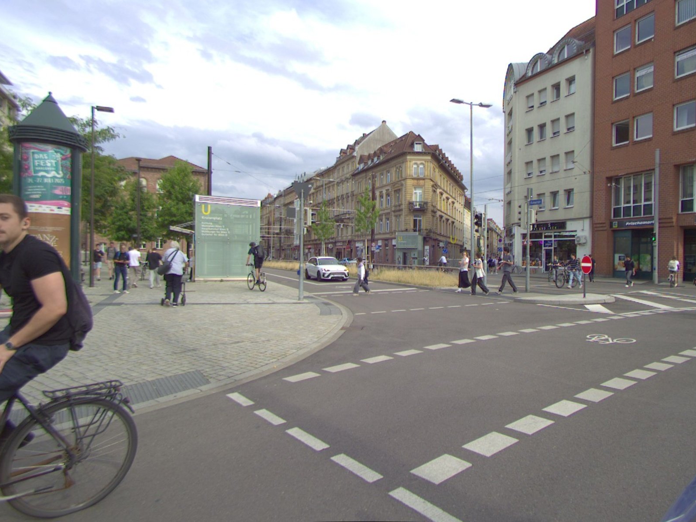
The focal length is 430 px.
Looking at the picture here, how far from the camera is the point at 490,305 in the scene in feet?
44.3

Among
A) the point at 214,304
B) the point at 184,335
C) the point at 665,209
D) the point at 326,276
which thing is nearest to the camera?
the point at 184,335

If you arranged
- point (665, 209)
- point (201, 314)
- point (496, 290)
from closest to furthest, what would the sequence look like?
point (201, 314) → point (496, 290) → point (665, 209)

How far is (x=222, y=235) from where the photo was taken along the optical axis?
23616 millimetres

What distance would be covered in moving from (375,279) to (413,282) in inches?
138

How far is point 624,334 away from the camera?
26.8 ft

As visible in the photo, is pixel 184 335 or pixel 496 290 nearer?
pixel 184 335

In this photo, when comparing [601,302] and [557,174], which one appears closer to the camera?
[601,302]

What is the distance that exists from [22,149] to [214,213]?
40.1ft

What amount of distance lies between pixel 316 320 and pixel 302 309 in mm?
2158

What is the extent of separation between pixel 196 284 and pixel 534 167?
30.0m

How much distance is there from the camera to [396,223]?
61812 mm

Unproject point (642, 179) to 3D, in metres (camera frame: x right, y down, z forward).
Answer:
(22.87, -6.05, 32.51)

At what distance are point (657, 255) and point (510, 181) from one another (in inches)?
727

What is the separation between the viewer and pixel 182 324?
31.2ft

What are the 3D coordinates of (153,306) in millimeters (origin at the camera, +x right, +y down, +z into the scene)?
(-5383, 1218, 12279)

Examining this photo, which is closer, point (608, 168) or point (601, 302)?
point (601, 302)

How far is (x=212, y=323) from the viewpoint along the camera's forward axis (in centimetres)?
964

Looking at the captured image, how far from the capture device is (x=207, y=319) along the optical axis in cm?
1022

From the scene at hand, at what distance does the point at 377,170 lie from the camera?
67.5 m

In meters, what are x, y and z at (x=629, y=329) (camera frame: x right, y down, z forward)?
(5.78, 1.36, 8.64)

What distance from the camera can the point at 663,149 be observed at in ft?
88.6

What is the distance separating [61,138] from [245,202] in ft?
41.6
